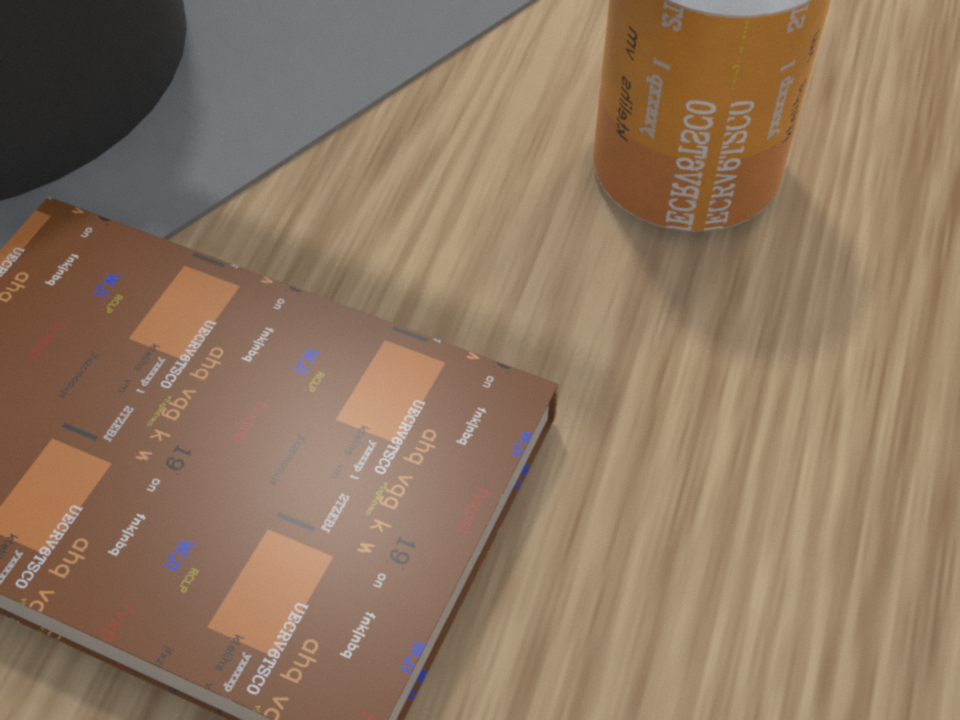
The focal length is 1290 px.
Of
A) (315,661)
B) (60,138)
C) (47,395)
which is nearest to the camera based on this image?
(315,661)

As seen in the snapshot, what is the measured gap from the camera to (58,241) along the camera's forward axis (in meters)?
0.458

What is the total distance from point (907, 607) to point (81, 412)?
0.880 ft

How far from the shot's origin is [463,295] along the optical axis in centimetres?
47.4

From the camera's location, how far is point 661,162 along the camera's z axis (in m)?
0.463

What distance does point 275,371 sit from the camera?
0.425 m

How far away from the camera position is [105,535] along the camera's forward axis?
38.9cm

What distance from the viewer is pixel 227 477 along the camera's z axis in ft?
1.316

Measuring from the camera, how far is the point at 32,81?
465 mm

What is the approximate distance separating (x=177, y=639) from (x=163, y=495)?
0.159ft

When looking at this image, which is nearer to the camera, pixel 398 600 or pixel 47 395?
pixel 398 600

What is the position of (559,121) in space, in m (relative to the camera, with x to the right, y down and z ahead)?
(0.032, -0.097, 0.528)

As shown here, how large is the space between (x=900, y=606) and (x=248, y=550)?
20.2 cm

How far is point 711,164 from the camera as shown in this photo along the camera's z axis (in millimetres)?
458

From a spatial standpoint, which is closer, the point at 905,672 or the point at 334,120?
the point at 905,672

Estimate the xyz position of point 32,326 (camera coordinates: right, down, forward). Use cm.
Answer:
(-15.1, -1.1, 43.5)

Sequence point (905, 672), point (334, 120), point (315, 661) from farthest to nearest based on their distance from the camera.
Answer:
point (334, 120) > point (905, 672) > point (315, 661)

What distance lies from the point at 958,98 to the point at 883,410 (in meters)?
0.167

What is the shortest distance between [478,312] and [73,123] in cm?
17.1

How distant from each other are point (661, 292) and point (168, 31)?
0.744ft

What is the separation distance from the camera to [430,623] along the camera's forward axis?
1.224ft

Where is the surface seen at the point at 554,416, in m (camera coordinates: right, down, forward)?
(0.025, 0.019, 0.437)

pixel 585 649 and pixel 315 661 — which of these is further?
pixel 585 649
